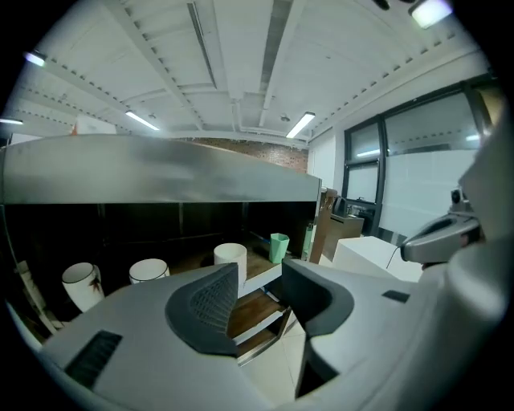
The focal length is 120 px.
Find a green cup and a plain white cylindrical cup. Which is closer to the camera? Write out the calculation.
Green cup: at (279, 242), depth ≈ 37.9 cm
Plain white cylindrical cup: at (156, 267), depth ≈ 17.4 cm
Compare the depths: 17.4 < 37.9
Answer: plain white cylindrical cup
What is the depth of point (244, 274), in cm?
29.2
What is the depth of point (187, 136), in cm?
302.3
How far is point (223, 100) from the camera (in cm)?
204.5
